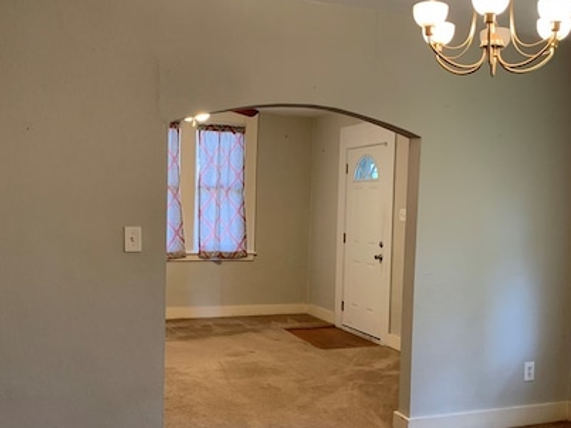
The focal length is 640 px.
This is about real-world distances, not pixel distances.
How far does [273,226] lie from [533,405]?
14.4 feet

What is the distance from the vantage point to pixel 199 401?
14.5 ft

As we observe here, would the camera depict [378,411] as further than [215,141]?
No

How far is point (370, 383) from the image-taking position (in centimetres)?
493

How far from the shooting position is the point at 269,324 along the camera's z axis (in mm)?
7209

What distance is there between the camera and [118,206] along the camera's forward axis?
3161 millimetres

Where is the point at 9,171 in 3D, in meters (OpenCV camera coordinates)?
(-1.25, -0.19, 3.00)

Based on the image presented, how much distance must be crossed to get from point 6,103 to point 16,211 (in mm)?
486

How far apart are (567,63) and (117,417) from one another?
134 inches

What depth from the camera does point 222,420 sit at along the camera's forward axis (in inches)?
159

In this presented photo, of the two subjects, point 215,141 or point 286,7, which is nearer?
point 286,7

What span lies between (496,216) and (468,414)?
124 cm

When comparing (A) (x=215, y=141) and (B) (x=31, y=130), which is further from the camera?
(A) (x=215, y=141)

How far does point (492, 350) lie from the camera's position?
12.8 ft

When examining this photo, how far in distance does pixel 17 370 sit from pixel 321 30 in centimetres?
229

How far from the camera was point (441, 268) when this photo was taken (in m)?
3.78

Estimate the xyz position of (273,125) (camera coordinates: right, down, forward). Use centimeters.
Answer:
(-14, -106, 788)

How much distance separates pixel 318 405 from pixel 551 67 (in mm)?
2698

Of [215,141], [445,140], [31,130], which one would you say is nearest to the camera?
[31,130]

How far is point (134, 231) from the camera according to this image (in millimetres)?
3181

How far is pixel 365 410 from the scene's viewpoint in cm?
428

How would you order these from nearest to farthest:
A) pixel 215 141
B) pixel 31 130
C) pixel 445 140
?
pixel 31 130 → pixel 445 140 → pixel 215 141

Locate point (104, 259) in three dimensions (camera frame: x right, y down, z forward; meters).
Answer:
(-0.88, 0.22, 3.14)
